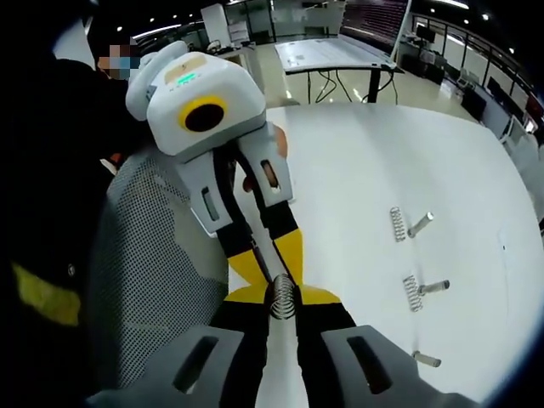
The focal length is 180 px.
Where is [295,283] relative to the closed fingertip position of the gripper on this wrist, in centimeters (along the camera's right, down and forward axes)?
(0.9, -0.4, 0.3)

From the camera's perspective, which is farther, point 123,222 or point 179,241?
point 179,241

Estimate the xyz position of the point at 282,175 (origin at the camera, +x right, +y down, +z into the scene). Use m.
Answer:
(0.003, -0.023, 0.128)

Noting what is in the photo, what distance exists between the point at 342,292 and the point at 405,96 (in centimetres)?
310.8

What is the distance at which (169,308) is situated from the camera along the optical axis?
16.0 centimetres

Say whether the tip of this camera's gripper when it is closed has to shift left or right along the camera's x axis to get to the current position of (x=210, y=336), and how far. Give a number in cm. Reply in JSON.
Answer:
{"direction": "left", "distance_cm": 2.9}

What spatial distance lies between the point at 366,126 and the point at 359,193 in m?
0.20

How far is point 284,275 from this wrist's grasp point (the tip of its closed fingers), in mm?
11

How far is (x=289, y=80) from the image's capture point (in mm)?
2217

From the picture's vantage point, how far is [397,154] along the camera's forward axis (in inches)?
11.69

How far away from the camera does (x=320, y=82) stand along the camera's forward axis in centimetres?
205.2

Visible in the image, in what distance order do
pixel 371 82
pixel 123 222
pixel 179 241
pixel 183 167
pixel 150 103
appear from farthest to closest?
pixel 371 82
pixel 179 241
pixel 123 222
pixel 183 167
pixel 150 103

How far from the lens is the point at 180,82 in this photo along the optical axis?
6.1cm

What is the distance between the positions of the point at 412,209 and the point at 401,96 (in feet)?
9.38

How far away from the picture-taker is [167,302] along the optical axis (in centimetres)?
16.1

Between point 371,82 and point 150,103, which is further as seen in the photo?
point 371,82

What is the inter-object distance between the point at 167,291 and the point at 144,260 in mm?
46

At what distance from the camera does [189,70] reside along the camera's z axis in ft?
0.20

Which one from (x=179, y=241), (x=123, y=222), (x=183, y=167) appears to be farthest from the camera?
(x=179, y=241)

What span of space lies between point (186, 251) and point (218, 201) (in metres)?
0.14

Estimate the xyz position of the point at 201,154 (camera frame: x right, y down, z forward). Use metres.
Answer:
(-0.058, -0.041, 0.123)

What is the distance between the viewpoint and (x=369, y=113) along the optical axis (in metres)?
0.38

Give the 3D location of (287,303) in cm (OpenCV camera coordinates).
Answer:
(0.6, 6.3, 10.8)

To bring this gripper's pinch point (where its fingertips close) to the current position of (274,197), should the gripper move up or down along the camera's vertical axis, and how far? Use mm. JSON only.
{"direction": "up", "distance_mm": 69}

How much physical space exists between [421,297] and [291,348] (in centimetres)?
18.8

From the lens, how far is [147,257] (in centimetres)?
16.2
